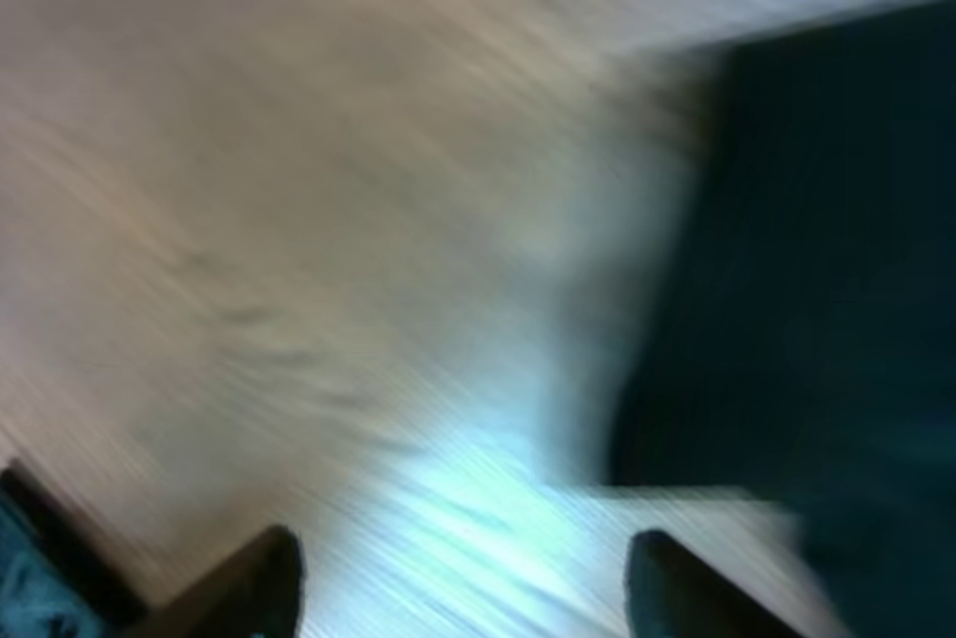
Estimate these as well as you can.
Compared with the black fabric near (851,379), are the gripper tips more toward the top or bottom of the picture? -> The gripper tips are closer to the bottom edge than the black fabric near (851,379).
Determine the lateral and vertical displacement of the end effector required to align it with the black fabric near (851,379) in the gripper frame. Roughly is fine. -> It's 12 centimeters right and 2 centimeters down.
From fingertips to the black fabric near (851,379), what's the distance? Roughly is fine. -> Distance from the fingertips to the black fabric near (851,379): 16 centimeters.
